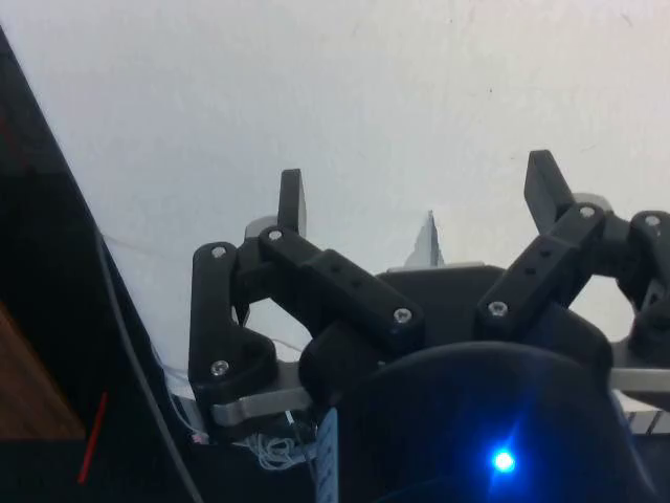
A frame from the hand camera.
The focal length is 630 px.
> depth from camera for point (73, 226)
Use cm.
Approximately 130.9 centimeters.
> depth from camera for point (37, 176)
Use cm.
Approximately 135.7 centimeters.
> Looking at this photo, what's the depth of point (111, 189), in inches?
Approximately 26.9 inches.
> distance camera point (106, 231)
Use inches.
Approximately 28.7 inches.
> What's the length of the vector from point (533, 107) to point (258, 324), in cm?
Approximately 44.0 centimeters.
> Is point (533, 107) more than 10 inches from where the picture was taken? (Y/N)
Y.
